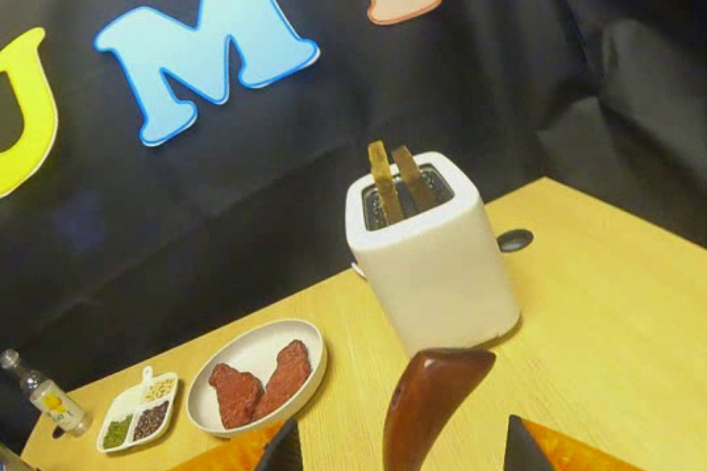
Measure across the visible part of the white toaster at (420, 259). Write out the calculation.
Real size ≈ 11.6 cm
Endpoints: (368, 280), (493, 232)
Size in the image = √((493 - 368)² + (280 - 232)²) = 134 px
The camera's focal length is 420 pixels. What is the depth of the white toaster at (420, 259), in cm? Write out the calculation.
Depth = focal length × real size / size in the image = 420 × 11.6 / 134 = 36.4 cm
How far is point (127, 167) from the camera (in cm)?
64.3
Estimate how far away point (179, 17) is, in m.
0.591
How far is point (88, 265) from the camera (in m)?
0.656
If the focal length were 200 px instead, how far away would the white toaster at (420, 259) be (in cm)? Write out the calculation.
Depth = focal length × real size / size in the image = 200 × 11.6 / 134 = 17.3 cm
